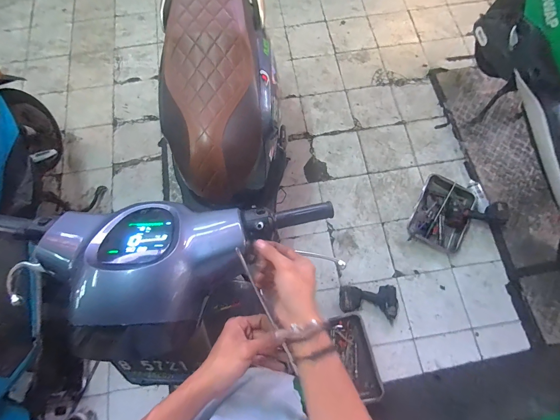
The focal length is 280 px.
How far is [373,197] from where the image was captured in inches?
63.04

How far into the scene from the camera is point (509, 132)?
172.3cm

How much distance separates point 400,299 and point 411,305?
5.9 cm

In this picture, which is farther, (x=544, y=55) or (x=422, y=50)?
(x=422, y=50)

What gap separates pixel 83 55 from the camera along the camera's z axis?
1895 mm

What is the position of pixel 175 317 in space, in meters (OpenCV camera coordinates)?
(-0.166, 0.171, 0.442)

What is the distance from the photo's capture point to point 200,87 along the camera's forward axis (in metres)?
0.892

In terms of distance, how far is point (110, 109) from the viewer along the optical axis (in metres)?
1.897

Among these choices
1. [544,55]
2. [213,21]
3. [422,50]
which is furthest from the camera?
[422,50]

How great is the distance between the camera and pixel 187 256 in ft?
1.433

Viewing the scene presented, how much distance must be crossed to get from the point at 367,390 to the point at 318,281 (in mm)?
539

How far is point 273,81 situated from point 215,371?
3.188 feet

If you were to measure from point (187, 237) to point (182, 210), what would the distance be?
0.259ft

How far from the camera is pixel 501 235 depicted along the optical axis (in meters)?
1.511

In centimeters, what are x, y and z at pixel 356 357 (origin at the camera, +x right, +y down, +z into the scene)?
(37.5, 72.2, 136.0)

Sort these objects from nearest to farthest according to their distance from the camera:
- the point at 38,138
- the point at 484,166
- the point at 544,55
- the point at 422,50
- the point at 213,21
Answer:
the point at 213,21 → the point at 544,55 → the point at 38,138 → the point at 484,166 → the point at 422,50

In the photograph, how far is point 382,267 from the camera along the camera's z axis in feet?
4.894

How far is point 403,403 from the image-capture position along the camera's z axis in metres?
1.308

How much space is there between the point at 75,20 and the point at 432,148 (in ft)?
8.915

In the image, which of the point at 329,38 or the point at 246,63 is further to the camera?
the point at 329,38

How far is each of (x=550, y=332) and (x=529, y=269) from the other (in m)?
0.333

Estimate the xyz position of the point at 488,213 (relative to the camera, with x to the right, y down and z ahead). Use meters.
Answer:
(1.111, 0.016, 1.485)

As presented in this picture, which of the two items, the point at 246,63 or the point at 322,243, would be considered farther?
the point at 322,243
